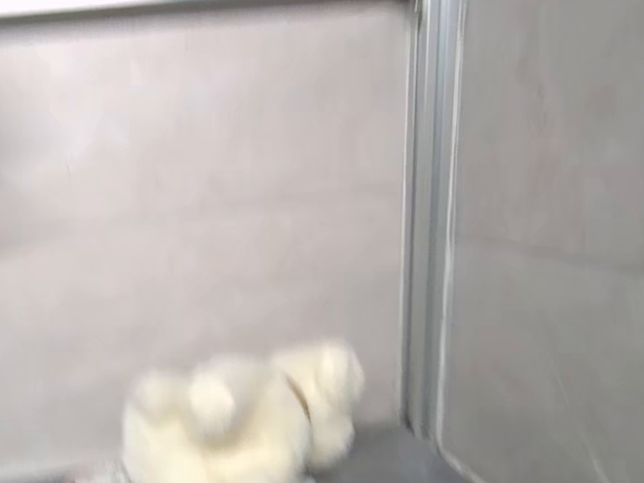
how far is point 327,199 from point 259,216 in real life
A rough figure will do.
About 0.07 m apart.
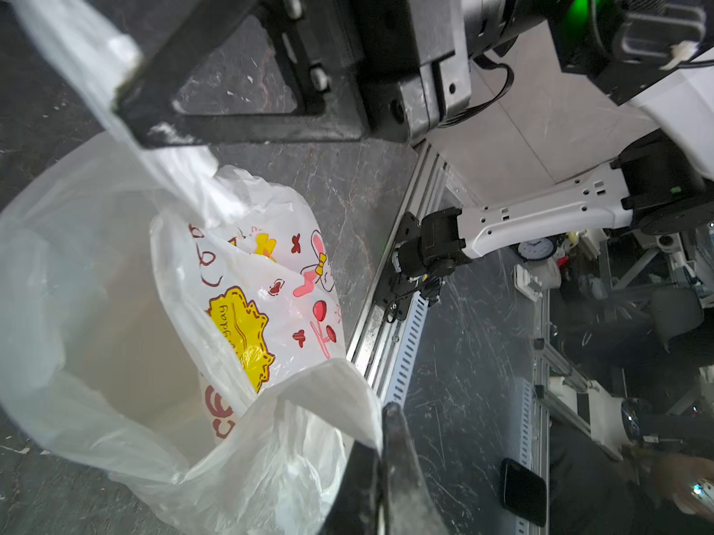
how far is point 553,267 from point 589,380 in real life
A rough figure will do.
About 0.36 m apart.
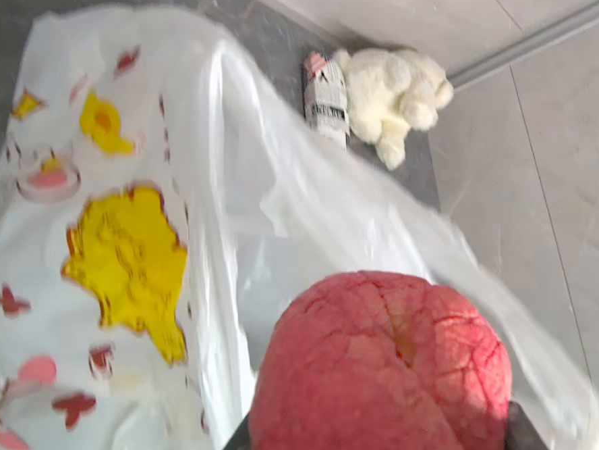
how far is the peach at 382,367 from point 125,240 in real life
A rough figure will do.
About 0.20 m apart.
